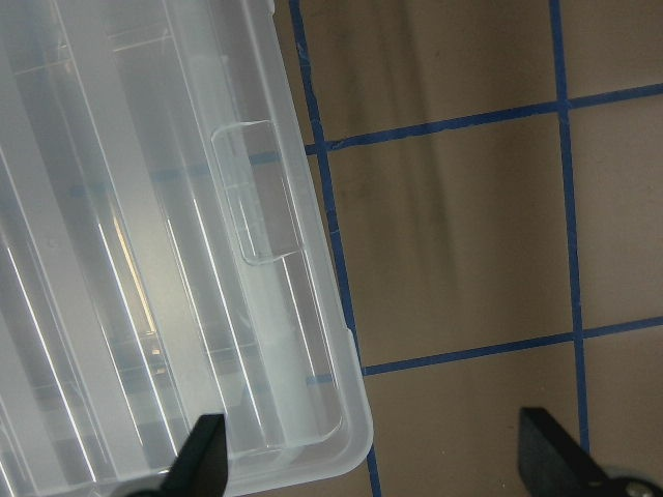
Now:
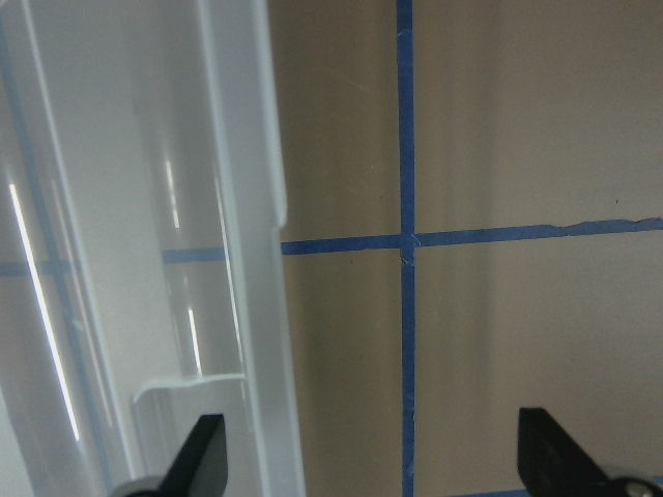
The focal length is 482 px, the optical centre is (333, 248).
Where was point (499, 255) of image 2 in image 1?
[631, 110]
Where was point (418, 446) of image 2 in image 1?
[582, 279]
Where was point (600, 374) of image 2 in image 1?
out of view
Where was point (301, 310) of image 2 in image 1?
[488, 167]
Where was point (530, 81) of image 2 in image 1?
out of view
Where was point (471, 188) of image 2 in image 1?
[606, 60]
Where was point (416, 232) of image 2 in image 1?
[569, 97]
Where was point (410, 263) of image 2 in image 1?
[566, 122]
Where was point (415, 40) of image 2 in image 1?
out of view
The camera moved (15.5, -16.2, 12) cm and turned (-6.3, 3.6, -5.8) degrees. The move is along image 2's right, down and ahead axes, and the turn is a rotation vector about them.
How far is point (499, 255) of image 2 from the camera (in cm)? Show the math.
In image 1: (631, 110)
Lens distortion: small
Without the rotation = (631, 110) rotated by (6.3, -3.6, 5.8) degrees = (615, 87)
Parallax in y = 87 - 255 = -168 px
Pixels from centre = 87 - 248 = -161 px
Depth = (focal length * move down - pixels from centre * move ahead) / parallax = (482 * (-16.2) - (-161) * 12) / (-168) = (-7808.4 - (-1932)) / (-168) = -5876.4 / (-168) = 35.0 cm
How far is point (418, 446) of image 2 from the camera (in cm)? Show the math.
In image 1: (582, 279)
Lens distortion: small
Without the rotation = (582, 279) rotated by (6.3, -3.6, 5.8) degrees = (542, 249)
Parallax in y = 249 - 446 = -197 px
Pixels from centre = 249 - 248 = 1 px
Depth = (focal length * move down - pixels from centre * move ahead) / parallax = (482 * (-16.2) - 1 * 12) / (-197) = (-7808.4 - 12) / (-197) = -7820.4 / (-197) = 39.7 cm
